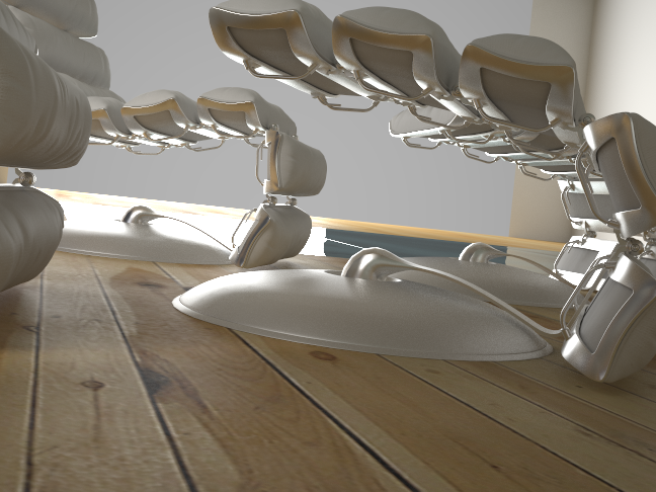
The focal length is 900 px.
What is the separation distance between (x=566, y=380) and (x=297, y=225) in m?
1.12

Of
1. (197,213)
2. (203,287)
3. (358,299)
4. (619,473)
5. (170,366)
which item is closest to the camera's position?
(619,473)

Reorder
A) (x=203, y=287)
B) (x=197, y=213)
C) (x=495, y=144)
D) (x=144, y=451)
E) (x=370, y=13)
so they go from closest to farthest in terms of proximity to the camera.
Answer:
(x=144, y=451) < (x=370, y=13) < (x=203, y=287) < (x=495, y=144) < (x=197, y=213)

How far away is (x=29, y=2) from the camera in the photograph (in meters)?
2.02

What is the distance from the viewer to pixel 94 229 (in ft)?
6.49

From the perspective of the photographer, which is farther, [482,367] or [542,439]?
[482,367]

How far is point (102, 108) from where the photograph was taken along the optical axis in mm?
1850

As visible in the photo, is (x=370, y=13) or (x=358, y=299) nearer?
(x=370, y=13)

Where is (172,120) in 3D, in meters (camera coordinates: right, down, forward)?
(-0.33, -0.27, 1.90)

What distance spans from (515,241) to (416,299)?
609 cm

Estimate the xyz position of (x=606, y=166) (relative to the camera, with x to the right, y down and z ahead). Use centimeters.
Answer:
(31, -9, 102)

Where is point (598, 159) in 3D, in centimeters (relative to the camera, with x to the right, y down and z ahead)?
(32, -10, 109)

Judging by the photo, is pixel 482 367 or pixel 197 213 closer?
pixel 482 367

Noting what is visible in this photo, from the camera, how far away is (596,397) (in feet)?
3.17

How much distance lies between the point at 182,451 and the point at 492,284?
4.59 feet

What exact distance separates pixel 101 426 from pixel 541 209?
8.33 m

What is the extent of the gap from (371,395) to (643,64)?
7766 mm

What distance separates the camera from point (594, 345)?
1.00 m

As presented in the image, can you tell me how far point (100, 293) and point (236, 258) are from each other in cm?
56

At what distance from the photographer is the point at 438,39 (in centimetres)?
106

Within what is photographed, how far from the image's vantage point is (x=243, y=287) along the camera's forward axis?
1.22 m

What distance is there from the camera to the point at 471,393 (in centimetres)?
91

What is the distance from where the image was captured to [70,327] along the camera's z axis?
994 millimetres
